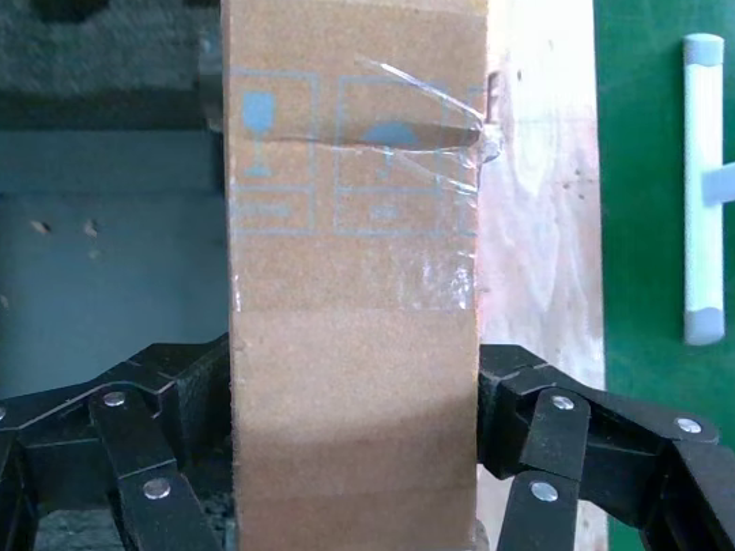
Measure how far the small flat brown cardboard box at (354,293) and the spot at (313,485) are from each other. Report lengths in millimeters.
40
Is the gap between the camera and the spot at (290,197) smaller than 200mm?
Yes.
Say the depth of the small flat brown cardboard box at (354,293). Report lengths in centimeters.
12.1
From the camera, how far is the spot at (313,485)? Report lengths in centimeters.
12.0
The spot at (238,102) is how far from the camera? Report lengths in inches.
4.5
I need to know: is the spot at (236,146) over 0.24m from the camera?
No.
